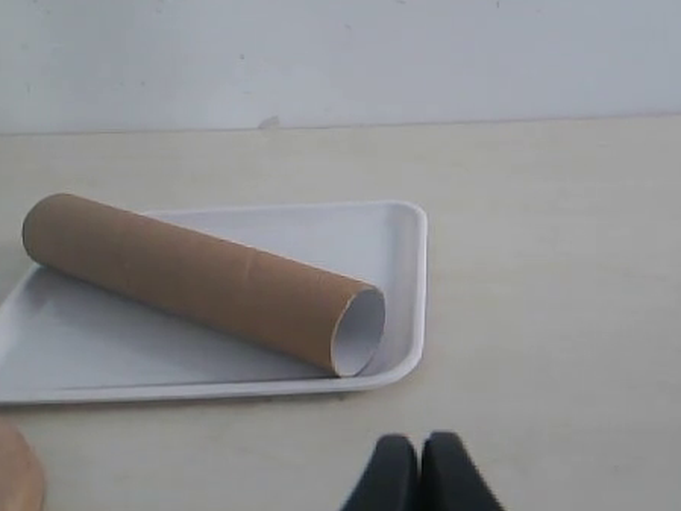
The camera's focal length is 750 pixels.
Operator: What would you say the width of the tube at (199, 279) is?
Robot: 49 millimetres
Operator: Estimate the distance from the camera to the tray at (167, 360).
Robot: 427 millimetres
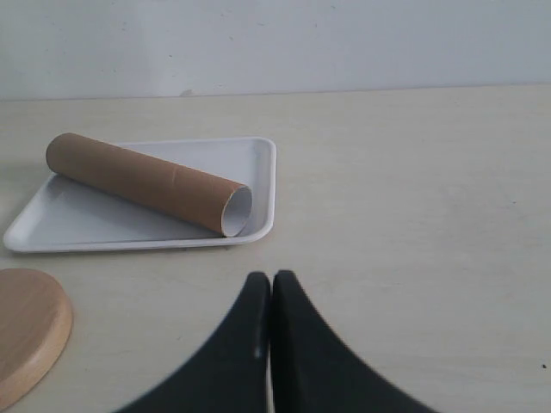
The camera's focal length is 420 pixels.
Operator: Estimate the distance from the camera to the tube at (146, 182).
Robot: 413 millimetres
